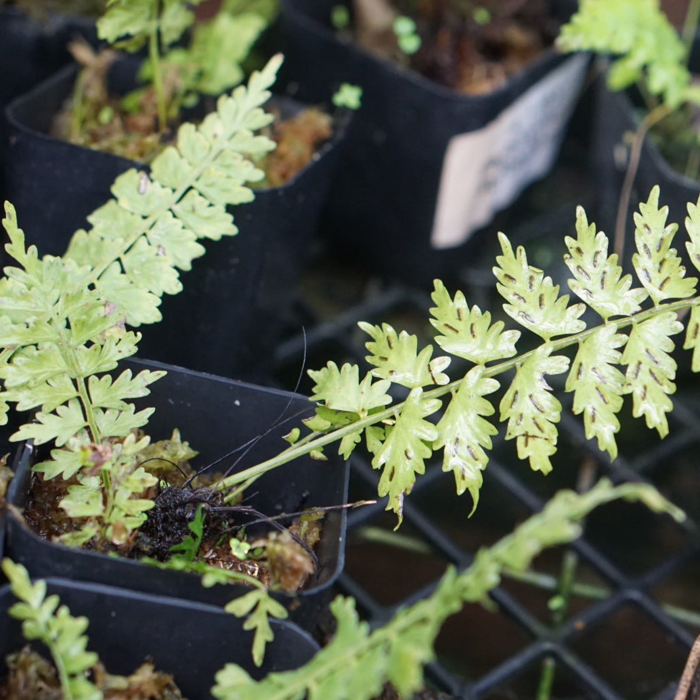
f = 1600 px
depth margin the plastic plant label seen at <504, 155> over the curved pot rim seen at <61, 143> ... 3.1 inches
distance between the black plastic pot seen at <212, 439> and the plastic plant label seen at <504, 155> ... 5.5 inches
sensor-to-black plastic pot seen at <212, 439> distance ... 13.4 inches
the spot at <403, 254> distance from viewpoint ... 17.7 inches
the spot at <133, 307> distance to camera ... 13.1 inches
measured depth of the spot at <441, 137> ... 16.5 inches
